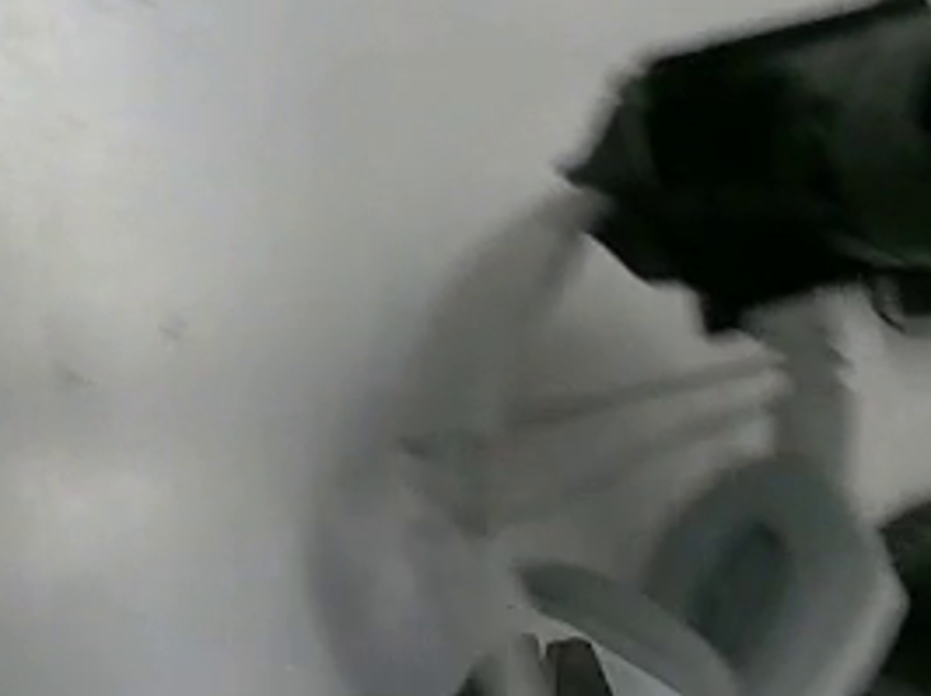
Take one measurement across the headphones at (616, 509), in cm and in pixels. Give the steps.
Real span ≈ 19.8 cm
Opposite edges: (399, 410), (889, 635)
Span in the image = sqrt((889 - 399)^2 + (635 - 410)^2) = 539 px
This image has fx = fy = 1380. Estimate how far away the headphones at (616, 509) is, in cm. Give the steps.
Depth = focal length * real span / span in the image = 1380 * 19.8 / 539 = 50.7 cm
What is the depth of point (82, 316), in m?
0.468
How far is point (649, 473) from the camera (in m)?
0.566
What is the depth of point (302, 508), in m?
0.498
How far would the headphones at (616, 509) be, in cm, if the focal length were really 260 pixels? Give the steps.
Depth = focal length * real span / span in the image = 260 * 19.8 / 539 = 9.6 cm
